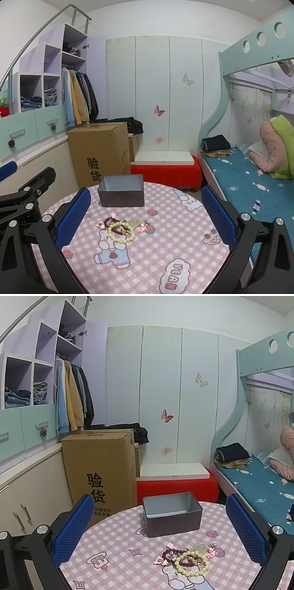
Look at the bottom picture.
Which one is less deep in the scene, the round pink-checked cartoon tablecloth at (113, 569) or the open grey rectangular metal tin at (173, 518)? the round pink-checked cartoon tablecloth
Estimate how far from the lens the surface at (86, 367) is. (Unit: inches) 57in
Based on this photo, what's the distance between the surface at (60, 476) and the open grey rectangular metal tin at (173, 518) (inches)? 34in
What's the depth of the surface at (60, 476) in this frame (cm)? 96cm
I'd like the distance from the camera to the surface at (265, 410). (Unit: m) 1.54m
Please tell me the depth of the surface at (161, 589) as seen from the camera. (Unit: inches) 9in
